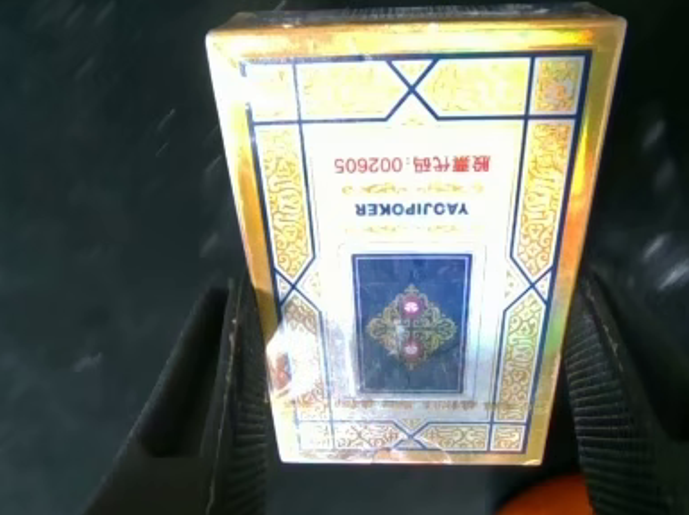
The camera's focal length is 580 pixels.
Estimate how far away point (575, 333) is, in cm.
11.2
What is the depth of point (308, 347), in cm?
11.8
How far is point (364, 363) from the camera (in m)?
0.119
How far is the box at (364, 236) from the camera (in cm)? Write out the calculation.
Physical size ≈ 6.1 cm
Edges: (242, 236), (584, 236)
Size in the image = 584 − 242 = 342 px
Distance from the camera = focal length × physical size / size in the image = 580 × 6.1 / 342 = 10.3 cm
